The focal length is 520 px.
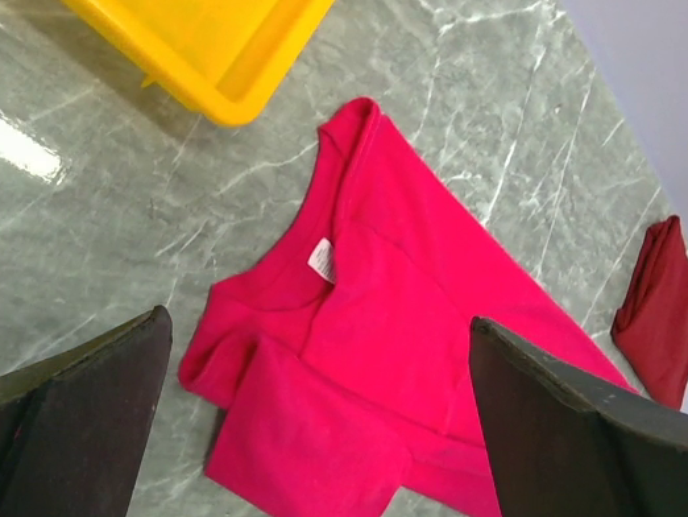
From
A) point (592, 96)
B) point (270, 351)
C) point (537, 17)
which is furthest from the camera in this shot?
point (592, 96)

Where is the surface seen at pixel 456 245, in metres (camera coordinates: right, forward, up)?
(0.104, 0.477, 0.011)

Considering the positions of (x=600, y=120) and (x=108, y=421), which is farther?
(x=600, y=120)

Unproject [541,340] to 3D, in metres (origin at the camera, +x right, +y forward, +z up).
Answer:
(0.222, 0.579, -0.093)

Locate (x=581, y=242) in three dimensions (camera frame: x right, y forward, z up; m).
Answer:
(0.288, 0.625, 0.020)

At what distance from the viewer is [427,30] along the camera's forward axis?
44.3 centimetres

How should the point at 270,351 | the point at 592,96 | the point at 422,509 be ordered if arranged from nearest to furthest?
the point at 270,351
the point at 422,509
the point at 592,96

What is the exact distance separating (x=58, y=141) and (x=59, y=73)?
0.04 meters

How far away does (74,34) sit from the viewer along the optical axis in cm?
28.3

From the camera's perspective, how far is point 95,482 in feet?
0.34

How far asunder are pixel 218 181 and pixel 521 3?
374 mm

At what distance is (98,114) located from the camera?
0.29 metres

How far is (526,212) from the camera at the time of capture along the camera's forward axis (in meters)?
0.55

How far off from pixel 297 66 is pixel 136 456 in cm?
30.7

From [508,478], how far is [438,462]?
0.41 meters

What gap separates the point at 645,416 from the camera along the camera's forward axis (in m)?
0.08

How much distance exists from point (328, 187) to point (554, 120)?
0.32 meters

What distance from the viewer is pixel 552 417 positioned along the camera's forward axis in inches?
3.58

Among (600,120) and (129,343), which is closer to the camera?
(129,343)

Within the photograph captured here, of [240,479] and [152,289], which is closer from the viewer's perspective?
[152,289]

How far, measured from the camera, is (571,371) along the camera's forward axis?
0.10 meters

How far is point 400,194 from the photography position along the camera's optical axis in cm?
42.8

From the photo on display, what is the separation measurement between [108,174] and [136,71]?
63 mm
